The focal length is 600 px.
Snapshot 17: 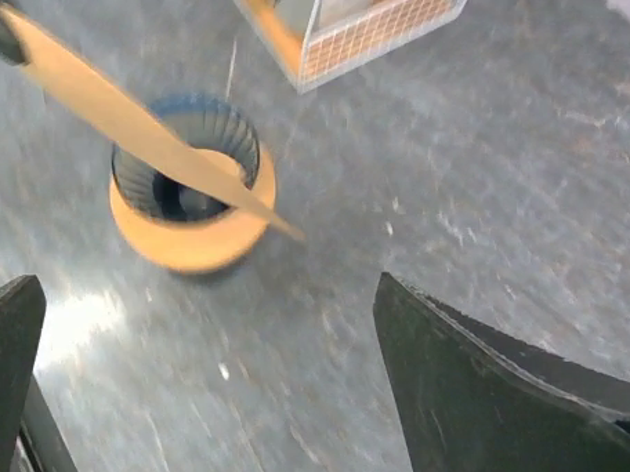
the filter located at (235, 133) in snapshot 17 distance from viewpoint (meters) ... 0.40
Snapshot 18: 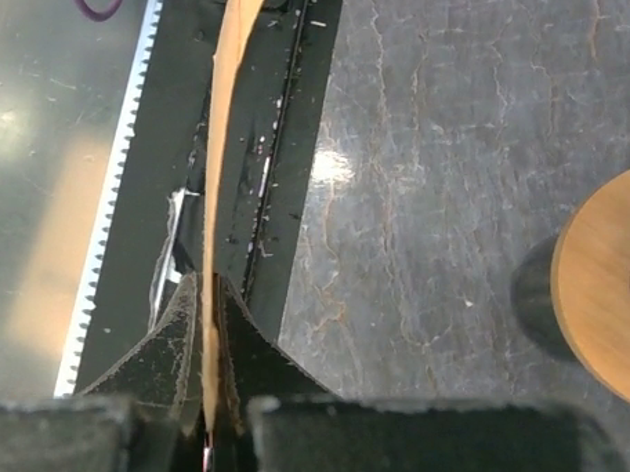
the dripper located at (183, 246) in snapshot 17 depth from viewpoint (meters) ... 0.40
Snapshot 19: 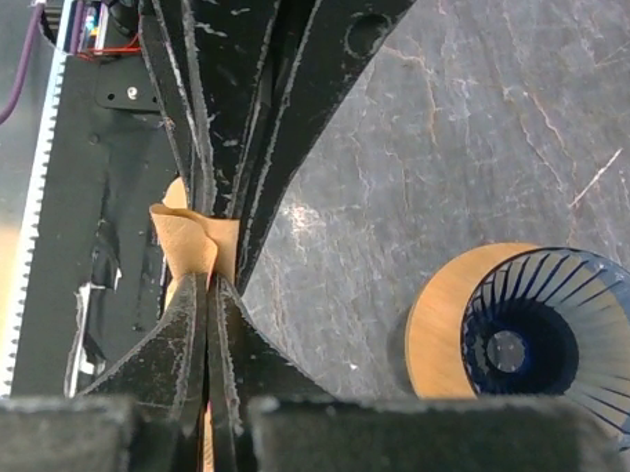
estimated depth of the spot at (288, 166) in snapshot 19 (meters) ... 0.13
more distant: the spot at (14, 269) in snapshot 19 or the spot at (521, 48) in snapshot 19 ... spot at (521, 48) in snapshot 19
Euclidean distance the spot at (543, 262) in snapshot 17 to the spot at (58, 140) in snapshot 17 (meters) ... 0.48
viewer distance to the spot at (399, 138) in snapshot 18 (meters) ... 0.45
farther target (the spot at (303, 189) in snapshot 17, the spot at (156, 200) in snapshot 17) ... spot at (303, 189) in snapshot 17
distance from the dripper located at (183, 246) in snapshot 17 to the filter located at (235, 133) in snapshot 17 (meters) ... 0.09
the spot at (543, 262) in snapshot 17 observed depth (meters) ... 0.59
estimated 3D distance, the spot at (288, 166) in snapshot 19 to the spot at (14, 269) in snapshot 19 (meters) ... 0.42
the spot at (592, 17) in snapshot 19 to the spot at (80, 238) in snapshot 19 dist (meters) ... 0.48
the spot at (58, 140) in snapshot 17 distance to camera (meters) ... 0.57
